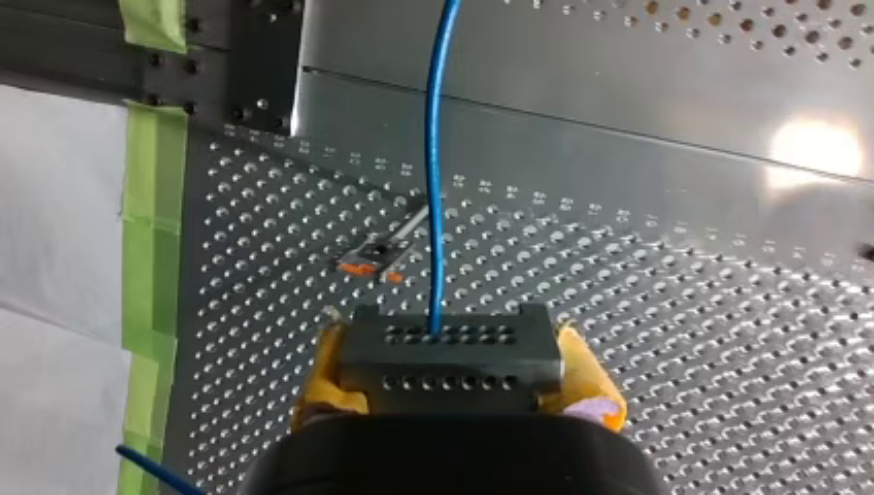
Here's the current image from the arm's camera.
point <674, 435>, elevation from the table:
0.0 inches
